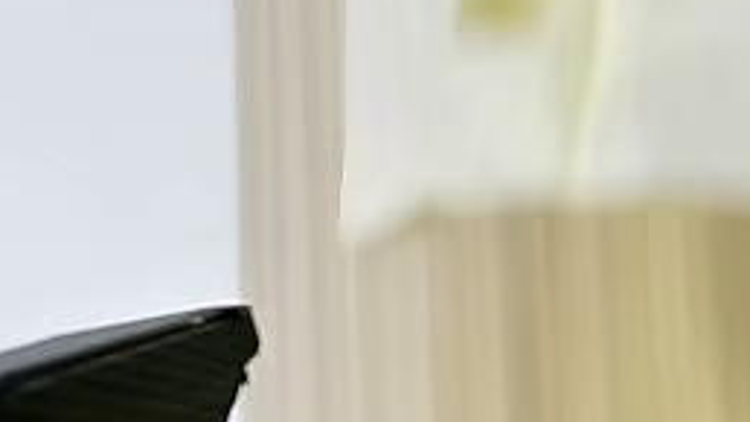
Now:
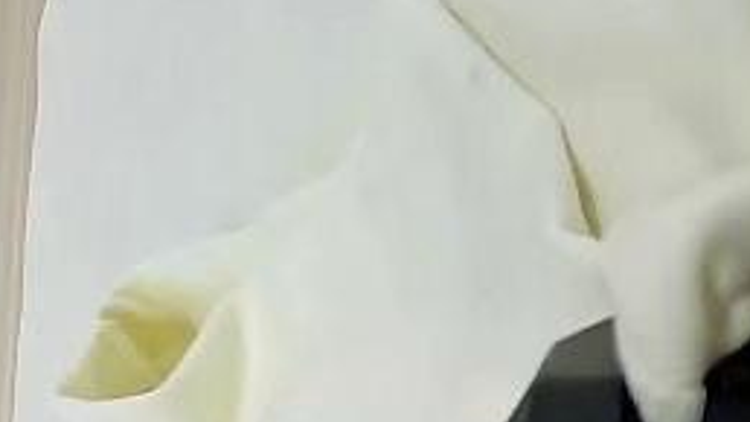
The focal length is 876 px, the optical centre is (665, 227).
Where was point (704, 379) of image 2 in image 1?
moved
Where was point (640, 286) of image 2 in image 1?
moved
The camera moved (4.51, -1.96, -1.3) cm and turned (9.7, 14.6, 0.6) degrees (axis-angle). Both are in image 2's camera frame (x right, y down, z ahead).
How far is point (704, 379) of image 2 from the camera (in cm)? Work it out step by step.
Same point in image 1: it moved, so can't triangulate
Depth by eye ~ 7.4 cm
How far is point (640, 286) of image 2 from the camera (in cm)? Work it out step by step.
Same point in image 1: it moved, so can't triangulate
Depth by eye ~ 7.5 cm
